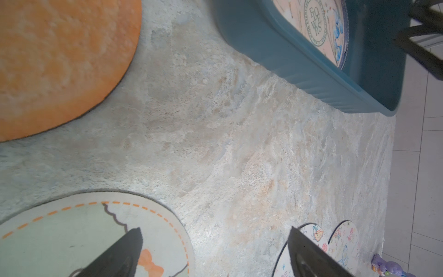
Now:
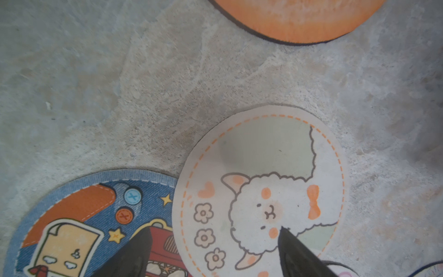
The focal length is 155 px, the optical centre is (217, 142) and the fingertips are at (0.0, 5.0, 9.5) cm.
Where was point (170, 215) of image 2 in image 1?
out of view
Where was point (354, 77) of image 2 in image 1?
[139, 135]
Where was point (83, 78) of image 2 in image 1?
out of view
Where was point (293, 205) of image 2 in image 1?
out of view
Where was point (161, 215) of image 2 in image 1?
out of view
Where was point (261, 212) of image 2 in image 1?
out of view
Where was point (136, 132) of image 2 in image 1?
out of view
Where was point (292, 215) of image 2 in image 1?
out of view
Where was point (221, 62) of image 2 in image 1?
out of view
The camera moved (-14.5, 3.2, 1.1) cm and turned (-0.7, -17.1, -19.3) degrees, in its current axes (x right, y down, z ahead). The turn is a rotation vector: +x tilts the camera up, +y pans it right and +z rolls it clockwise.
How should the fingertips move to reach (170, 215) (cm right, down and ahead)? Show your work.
Same point in image 1: out of view, so can't triangulate
Depth by eye ≈ 13.1 cm
Right of the camera ≈ -3.9 cm
Down from the camera ≈ 5.7 cm
From the fingertips = (right, down, depth) - fingertips = (-3.9, 5.7, 13.1) - (0.0, 5.0, 9.5) = (-3.9, 0.7, 3.6) cm
Between the fingers? no
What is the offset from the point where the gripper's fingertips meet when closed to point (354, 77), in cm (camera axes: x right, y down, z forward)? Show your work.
Same point in image 1: (139, 135)
Lens distortion: small
Without the rotation = (139, 135) rotated by (0.7, 17.1, 19.3) degrees = (196, 118)
Shift in x = 196 - 354 = -158 px
Pixels from centre = 196 - 217 = -21 px
Depth = (focal length × move right - pixels from centre × move ahead) / shift = (155 × (-14.5) - (-21) × 1.1) / (-158) = (-2247.5 - (-23.1)) / (-158) = -2224.4 / (-158) = 14.1 cm
Right of the camera ≈ 12.6 cm
Down from the camera ≈ -5.5 cm
From the fingertips = (right, down, depth) - fingertips = (12.6, -5.5, 14.1) - (0.0, 5.0, 9.5) = (12.6, -10.5, 4.6) cm
Between the fingers? no
